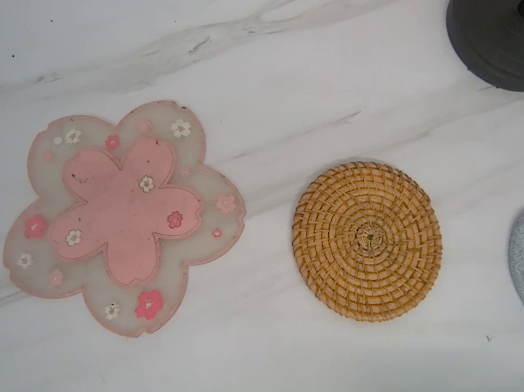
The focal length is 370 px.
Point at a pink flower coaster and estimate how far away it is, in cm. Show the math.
Pixel: (136, 214)
Edges: (85, 302), (175, 103)
Span in the image = sqrt((175 - 85)^2 + (302 - 103)^2) = 218 px
True span ≈ 14.4 cm
Distance from the camera = focal length * true span / span in the image = 370 * 14.4 / 218 = 24.4 cm
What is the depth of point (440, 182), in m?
0.28
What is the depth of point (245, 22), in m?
0.30
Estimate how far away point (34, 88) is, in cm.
27.0
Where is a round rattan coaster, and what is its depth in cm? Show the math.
Pixel: (368, 246)
Edges: (367, 162), (367, 320)
Span in the image = 320 - 162 = 158 px
True span ≈ 10.6 cm
Distance from the camera = focal length * true span / span in the image = 370 * 10.6 / 158 = 24.8 cm
